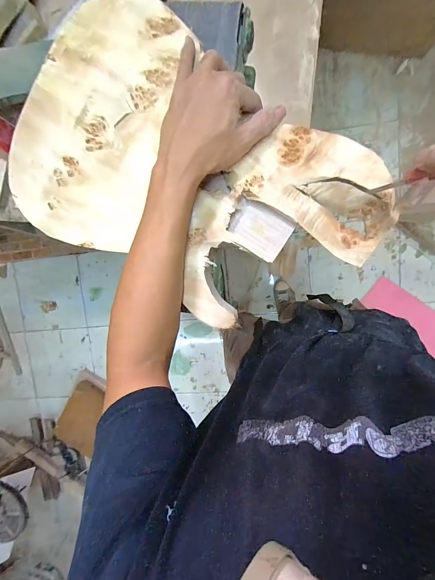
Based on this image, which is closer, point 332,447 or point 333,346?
point 332,447

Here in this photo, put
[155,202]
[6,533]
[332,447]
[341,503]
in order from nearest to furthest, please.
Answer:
[341,503] < [332,447] < [155,202] < [6,533]

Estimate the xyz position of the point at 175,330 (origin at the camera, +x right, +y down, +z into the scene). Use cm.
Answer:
(-5.2, 5.4, 33.5)

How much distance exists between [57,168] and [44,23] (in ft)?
1.980

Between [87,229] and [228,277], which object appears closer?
[87,229]

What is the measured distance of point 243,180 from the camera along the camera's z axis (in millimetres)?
330

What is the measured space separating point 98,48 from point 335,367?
1.547 feet

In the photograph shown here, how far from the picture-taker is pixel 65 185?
36.7 cm

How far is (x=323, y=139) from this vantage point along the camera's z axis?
1.061 ft

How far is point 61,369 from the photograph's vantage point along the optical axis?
1.481 metres

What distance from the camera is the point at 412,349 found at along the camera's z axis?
392 mm

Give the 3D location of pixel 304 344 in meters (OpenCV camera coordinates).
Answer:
(0.125, 0.081, 0.378)

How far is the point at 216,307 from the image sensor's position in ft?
1.128

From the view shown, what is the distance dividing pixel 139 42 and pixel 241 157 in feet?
0.596

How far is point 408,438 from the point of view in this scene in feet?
0.643

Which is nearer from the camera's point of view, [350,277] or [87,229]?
[87,229]

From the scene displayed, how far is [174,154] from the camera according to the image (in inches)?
11.60

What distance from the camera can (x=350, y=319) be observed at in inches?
16.85

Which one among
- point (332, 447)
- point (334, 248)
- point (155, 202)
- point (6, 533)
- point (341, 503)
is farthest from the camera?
point (6, 533)

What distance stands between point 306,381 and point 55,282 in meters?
1.563

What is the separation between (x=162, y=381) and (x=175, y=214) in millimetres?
186

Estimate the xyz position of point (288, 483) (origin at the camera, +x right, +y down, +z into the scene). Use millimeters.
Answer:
(48, 131, 167)

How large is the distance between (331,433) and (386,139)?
1420 millimetres
